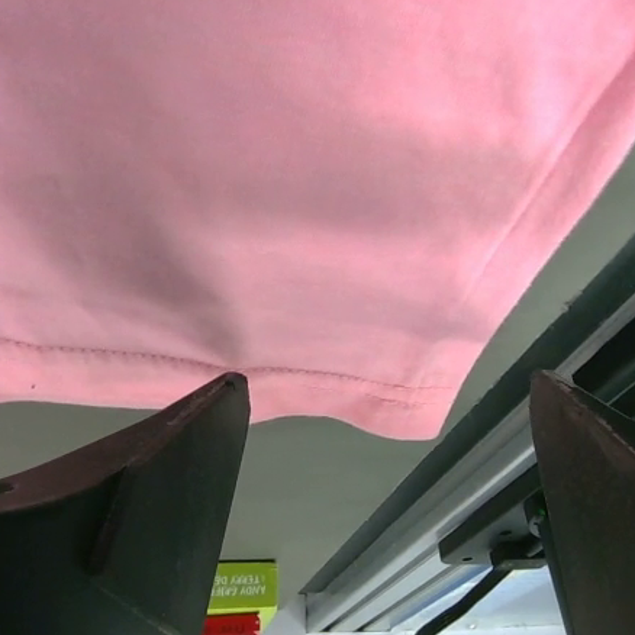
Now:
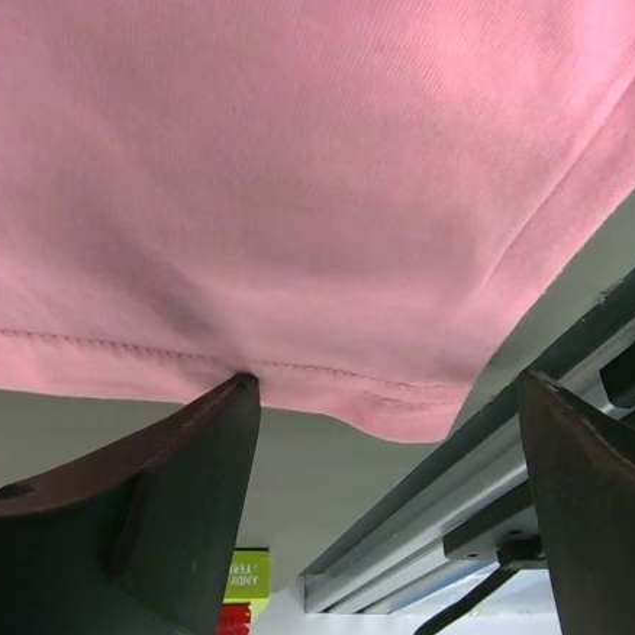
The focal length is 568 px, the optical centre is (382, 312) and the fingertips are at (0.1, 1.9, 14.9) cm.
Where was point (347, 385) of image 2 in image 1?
[351, 388]
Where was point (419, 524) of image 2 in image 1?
[416, 530]
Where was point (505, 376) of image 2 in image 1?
[488, 379]
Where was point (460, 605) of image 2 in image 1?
[457, 607]
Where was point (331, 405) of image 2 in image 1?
[335, 407]
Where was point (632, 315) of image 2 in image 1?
[599, 323]
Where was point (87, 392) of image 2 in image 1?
[126, 402]
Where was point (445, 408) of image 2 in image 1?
[437, 407]
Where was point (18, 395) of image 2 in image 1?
[63, 407]
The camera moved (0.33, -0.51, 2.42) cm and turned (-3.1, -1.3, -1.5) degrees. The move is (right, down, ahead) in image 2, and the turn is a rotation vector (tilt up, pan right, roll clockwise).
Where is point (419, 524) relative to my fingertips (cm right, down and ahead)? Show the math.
Same point in image 1: (416, 530)
Lens distortion: small
Without the rotation = (416, 530) rotated by (3.1, 1.3, 1.5) degrees = (423, 497)
Shift in y = 497 − 524 = -27 px
Pixels from centre = 497 − 312 = 185 px
Depth = (focal length × move down − pixels from centre × move ahead) ÷ shift = (568 × (-0.51) − 185 × 2.42) ÷ (-27) = (-289.68 − 447.7) ÷ (-27) = -737.38 ÷ (-27) = 27.3 cm
Right of the camera = (x − centre x) × depth ÷ focal length = (419 − 382) × 27.3 ÷ 568 = 1.8 cm
Down from the camera = (y − centre y) × depth ÷ focal length = (524 − 312) × 27.3 ÷ 568 = 10.2 cm
From the fingertips = (right, down, depth) − fingertips = (1.8, 10.2, 27.3) − (0.1, 1.9, 14.9) = (1.7, 8.3, 12.4) cm
Between the fingers? no
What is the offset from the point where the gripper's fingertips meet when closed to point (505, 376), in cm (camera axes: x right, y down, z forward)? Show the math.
Same point in image 1: (488, 379)
Lens distortion: small
Without the rotation = (488, 379) rotated by (3.1, 1.3, 1.5) degrees = (499, 351)
Shift in y = 351 − 376 = -25 px
Pixels from centre = 351 − 312 = 39 px
Depth = (focal length × move down − pixels from centre × move ahead) ÷ shift = (568 × (-0.51) − 39 × 2.42) ÷ (-25) = (-289.68 − 94.38) ÷ (-25) = -384.06 ÷ (-25) = 15.4 cm
Right of the camera = (x − centre x) × depth ÷ focal length = (505 − 382) × 15.4 ÷ 568 = 3.3 cm
Down from the camera = (y − centre y) × depth ÷ focal length = (376 − 312) × 15.4 ÷ 568 = 1.7 cm
From the fingertips = (right, down, depth) − fingertips = (3.3, 1.7, 15.4) − (0.1, 1.9, 14.9) = (3.2, -0.2, 0.5) cm
Between the fingers? maybe
